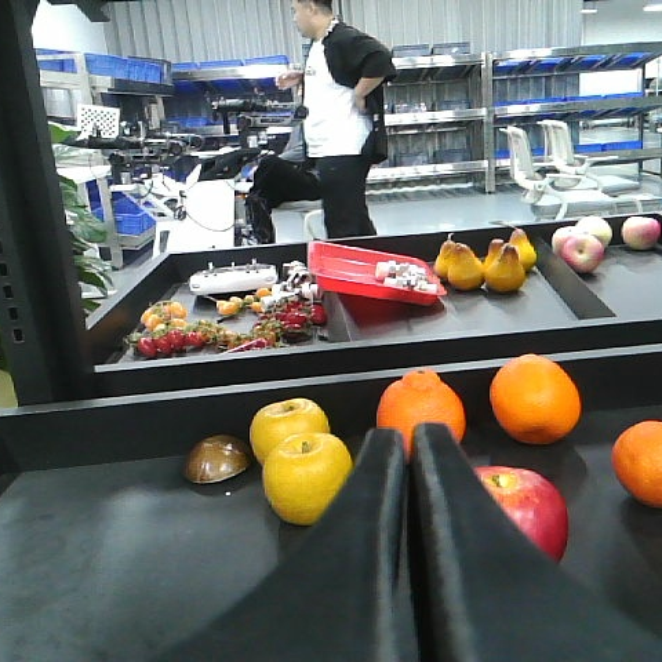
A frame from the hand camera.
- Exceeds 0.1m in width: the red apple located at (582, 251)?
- No
